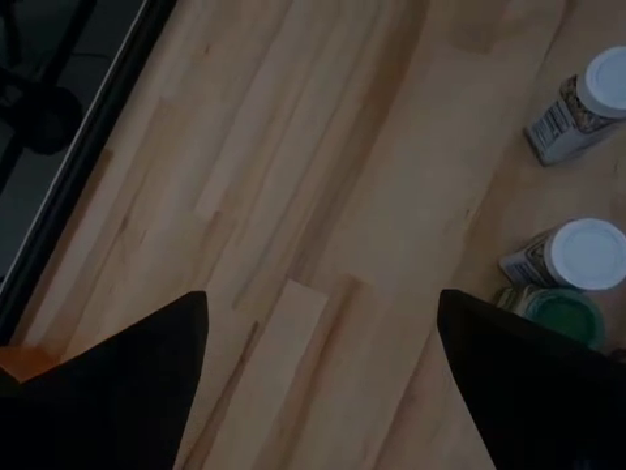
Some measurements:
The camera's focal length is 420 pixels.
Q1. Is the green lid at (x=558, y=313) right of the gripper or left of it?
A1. From what I can see, right.

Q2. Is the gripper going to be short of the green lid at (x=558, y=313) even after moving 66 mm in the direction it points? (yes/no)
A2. yes

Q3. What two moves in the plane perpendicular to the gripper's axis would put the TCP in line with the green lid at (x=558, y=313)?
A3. It's 155 mm right and 75 mm down in the gripper's frame.

